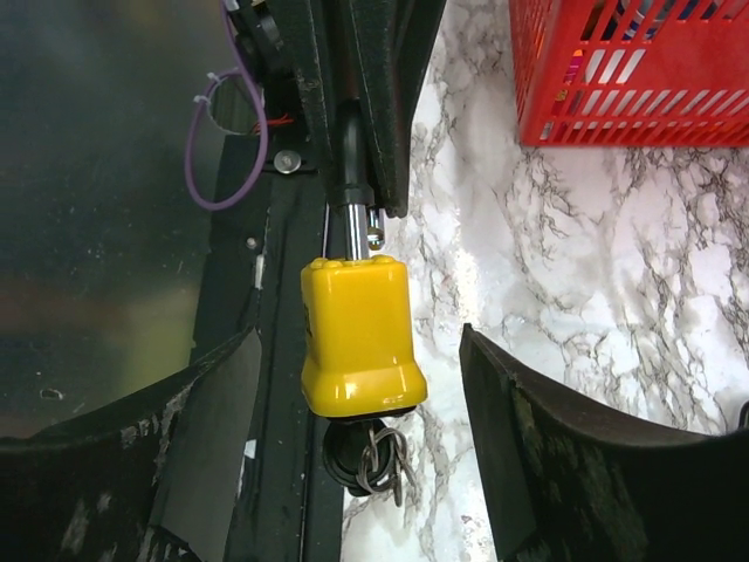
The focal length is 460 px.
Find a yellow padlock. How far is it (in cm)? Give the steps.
Location: (359, 371)
Opposite edges: (359, 260), (365, 413)
Span in the image = √((365 - 359)² + (413 - 260)²) = 153 px
True span ≈ 3.4 cm
Distance = focal length × true span / span in the image = 460 × 3.4 / 153 = 10.2 cm
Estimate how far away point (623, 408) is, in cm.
42.1
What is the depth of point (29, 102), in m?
0.561
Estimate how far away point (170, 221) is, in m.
0.500
